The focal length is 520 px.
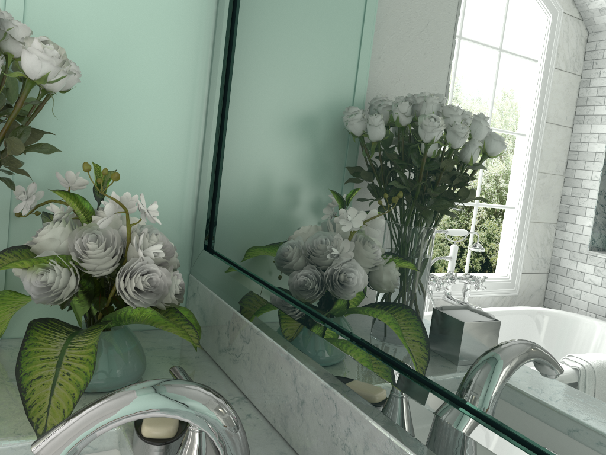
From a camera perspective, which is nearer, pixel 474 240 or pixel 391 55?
pixel 474 240

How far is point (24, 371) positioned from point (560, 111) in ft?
2.45

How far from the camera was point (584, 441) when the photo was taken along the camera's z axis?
1.40 ft

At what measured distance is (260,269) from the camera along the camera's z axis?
95 centimetres

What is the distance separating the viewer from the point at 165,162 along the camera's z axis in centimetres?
119

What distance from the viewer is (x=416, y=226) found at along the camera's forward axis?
61cm

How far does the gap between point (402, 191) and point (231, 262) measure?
530 millimetres

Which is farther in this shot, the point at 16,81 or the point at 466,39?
the point at 16,81

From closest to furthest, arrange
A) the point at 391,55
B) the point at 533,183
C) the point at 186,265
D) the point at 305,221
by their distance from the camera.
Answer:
the point at 533,183, the point at 391,55, the point at 305,221, the point at 186,265

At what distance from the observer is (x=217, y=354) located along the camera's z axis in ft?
3.51

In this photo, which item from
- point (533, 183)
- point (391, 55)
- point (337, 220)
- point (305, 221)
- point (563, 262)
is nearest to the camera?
point (563, 262)

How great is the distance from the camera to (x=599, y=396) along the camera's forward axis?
418 millimetres

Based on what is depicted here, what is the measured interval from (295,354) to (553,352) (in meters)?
0.43

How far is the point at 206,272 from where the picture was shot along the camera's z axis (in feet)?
3.76

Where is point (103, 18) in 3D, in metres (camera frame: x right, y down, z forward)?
(-0.41, -0.39, 1.08)

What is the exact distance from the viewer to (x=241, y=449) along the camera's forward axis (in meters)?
0.55

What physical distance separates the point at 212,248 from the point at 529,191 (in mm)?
802

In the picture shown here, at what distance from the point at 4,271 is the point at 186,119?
49 cm

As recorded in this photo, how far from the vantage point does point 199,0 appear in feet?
3.86

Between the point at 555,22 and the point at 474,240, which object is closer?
the point at 555,22

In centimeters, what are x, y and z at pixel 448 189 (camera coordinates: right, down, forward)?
(16, -2, 57)

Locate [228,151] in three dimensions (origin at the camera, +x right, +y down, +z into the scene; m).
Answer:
(-0.16, -0.11, 1.12)

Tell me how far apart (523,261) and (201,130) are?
2.91 ft
